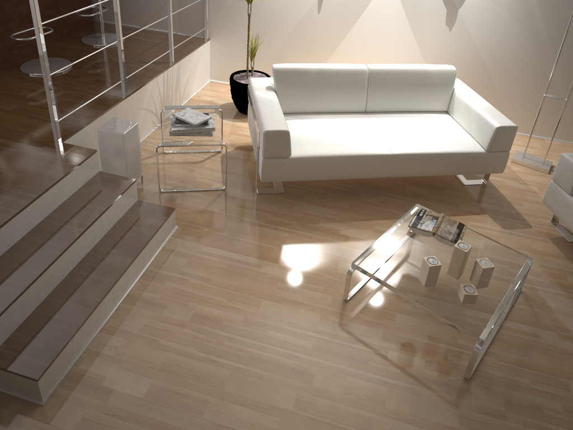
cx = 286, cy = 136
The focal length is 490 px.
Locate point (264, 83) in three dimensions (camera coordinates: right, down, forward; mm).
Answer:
(-167, -398, 3696)

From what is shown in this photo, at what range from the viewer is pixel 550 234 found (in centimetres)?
326

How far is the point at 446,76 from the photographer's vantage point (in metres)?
3.83

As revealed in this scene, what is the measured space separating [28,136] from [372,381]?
94.6 inches

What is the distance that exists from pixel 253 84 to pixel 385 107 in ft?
3.41

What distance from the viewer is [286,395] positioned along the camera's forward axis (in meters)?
2.13

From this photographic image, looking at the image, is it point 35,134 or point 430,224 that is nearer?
point 430,224

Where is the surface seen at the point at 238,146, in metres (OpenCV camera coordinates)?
(-0.39, 0.08, 3.99)

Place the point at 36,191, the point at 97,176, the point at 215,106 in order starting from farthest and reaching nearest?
the point at 215,106 → the point at 97,176 → the point at 36,191

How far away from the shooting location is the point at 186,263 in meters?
2.79

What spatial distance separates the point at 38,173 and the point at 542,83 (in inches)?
158

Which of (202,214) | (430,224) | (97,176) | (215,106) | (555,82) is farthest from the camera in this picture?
(555,82)

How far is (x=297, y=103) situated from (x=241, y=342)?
71.9 inches

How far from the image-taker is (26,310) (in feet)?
7.21

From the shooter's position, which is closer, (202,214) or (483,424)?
(483,424)

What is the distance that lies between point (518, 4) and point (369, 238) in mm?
2442

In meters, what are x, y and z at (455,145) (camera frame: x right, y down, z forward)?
(1.19, 0.07, 3.44)

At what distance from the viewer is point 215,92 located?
491 centimetres

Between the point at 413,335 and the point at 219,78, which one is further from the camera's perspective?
the point at 219,78

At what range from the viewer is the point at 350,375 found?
2240mm

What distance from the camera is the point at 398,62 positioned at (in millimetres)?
4560

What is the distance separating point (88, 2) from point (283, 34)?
2046 millimetres

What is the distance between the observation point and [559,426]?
82.3 inches
